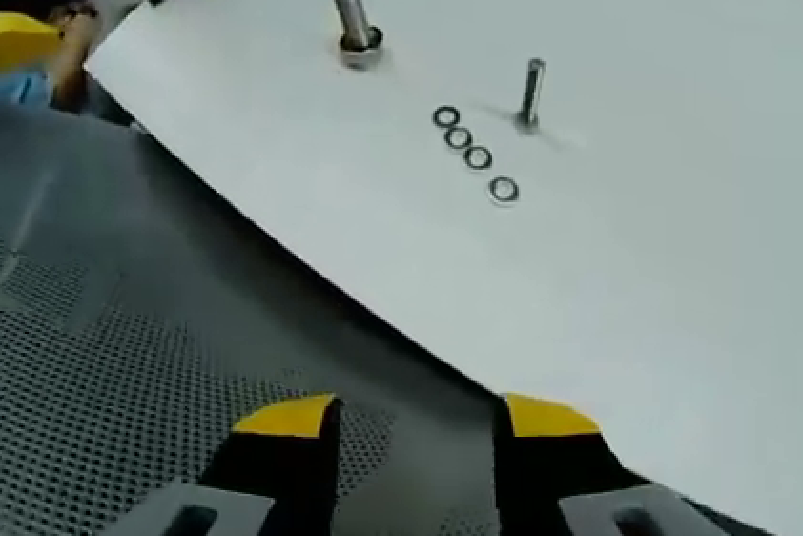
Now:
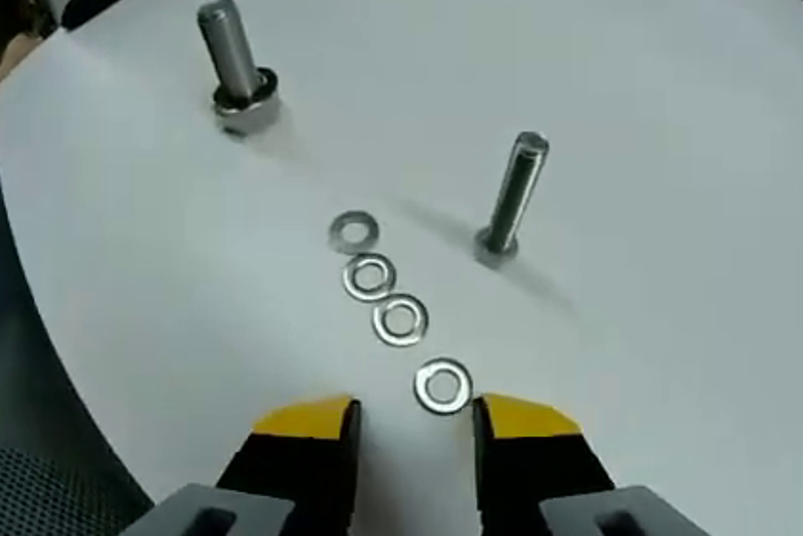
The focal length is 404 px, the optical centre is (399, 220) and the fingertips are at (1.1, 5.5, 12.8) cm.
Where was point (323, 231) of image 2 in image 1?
[427, 117]
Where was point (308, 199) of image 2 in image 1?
[412, 100]
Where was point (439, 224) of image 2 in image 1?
[496, 110]
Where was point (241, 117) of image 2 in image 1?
[361, 57]
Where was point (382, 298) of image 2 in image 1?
[465, 149]
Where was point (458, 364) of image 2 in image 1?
[512, 181]
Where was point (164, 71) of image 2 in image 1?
[279, 28]
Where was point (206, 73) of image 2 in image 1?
[332, 30]
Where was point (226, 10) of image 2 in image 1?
out of view
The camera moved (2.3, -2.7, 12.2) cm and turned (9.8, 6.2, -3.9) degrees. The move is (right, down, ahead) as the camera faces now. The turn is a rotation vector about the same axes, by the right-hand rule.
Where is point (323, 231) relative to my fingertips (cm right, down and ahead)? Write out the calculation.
In image 1: (427, 117)
Lens distortion: small
Corrected for the turn = (427, 117) rotated by (-9.8, -6.2, 3.9) degrees = (387, 189)
Disparity in x = 387 - 323 = 64 px
Pixels from centre = 387 - 399 = -12 px
Depth = (focal length * move right - pixels from centre * move ahead) / disparity = (404 * 2.3 - (-12) * 12.2) / 64 = (929.2 - (-146.4)) / 64 = 1075.6 / 64 = 16.8 cm
Right of the camera = (x - centre x) * depth / focal length = (323 - 399) * 16.8 / 404 = -3.2 cm
Down from the camera = (y - centre y) * depth / focal length = (231 - 220) * 16.8 / 404 = 0.5 cm
From the fingertips = (right, down, depth) - fingertips = (-3.2, 0.5, 16.8) - (1.1, 5.5, 12.8) = (-4.3, -5.0, 4.0) cm
If I closed now, would that point be between the fingertips? no
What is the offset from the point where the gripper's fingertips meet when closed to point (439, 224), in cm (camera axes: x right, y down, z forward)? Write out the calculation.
In image 1: (496, 110)
Lens distortion: too large to triangulate
Depth by eye ~ 16.1 cm
Right of the camera = (x - centre x) * depth / focal length = (439 - 399) * 16.1 / 404 = 1.6 cm
Down from the camera = (y - centre y) * depth / focal length = (224 - 220) * 16.1 / 404 = 0.2 cm
From the fingertips = (right, down, depth) - fingertips = (1.6, 0.2, 16.1) - (1.1, 5.5, 12.8) = (0.5, -5.3, 3.3) cm
If I closed now, would that point be between the fingertips? no
